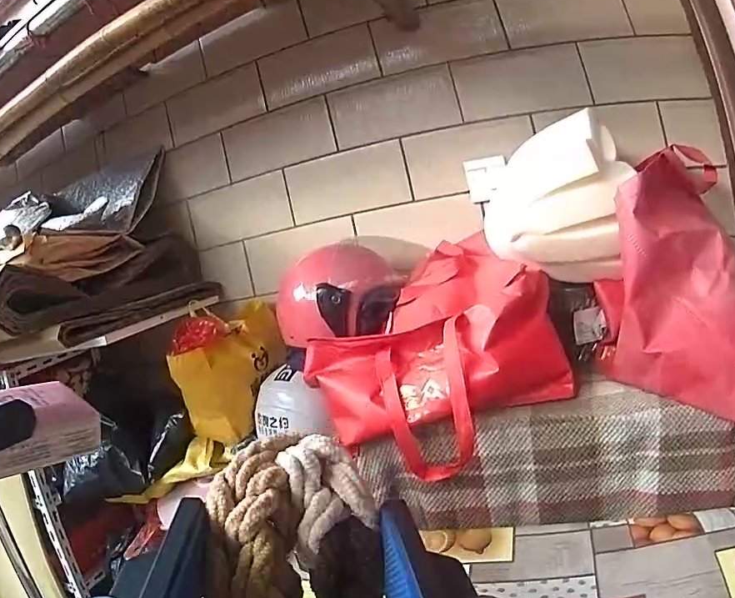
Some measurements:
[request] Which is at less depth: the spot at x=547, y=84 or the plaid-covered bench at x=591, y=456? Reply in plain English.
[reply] I'd say the plaid-covered bench at x=591, y=456.
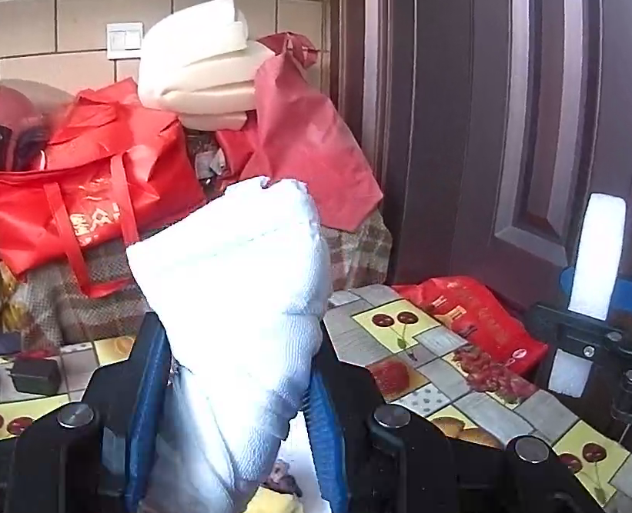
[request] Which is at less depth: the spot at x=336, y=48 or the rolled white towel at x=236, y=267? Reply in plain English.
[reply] I'd say the rolled white towel at x=236, y=267.
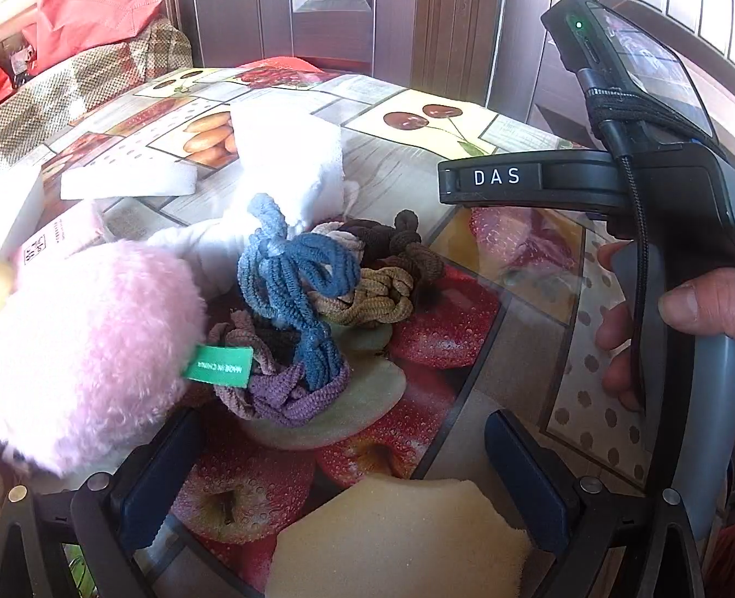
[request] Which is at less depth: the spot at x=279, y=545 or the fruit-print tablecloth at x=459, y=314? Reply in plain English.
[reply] I'd say the spot at x=279, y=545.
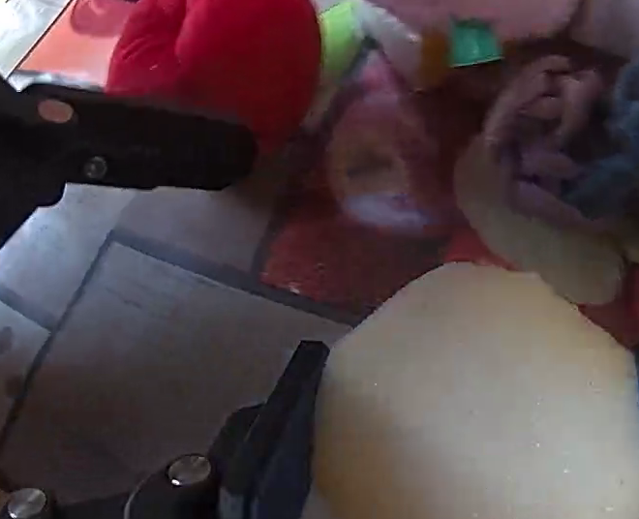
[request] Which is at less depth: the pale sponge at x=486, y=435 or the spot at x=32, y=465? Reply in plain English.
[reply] I'd say the pale sponge at x=486, y=435.
